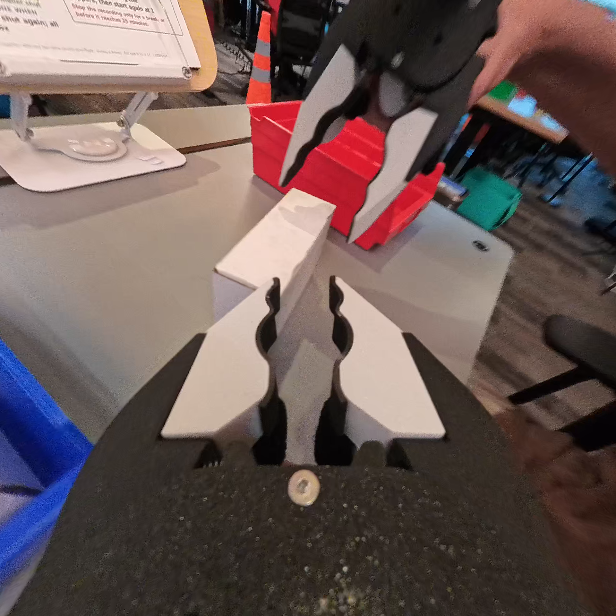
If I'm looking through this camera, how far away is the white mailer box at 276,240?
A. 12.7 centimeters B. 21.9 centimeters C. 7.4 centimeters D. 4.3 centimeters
B
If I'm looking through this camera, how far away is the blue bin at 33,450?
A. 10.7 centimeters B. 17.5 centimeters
B
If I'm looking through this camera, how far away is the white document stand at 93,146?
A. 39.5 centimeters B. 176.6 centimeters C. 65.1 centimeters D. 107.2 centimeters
A
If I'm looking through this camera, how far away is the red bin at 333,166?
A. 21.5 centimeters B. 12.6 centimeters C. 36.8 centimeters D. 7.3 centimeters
C
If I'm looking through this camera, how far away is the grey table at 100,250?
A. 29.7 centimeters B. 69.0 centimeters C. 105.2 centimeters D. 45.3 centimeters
A
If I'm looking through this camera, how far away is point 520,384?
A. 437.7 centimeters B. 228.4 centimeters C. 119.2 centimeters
C
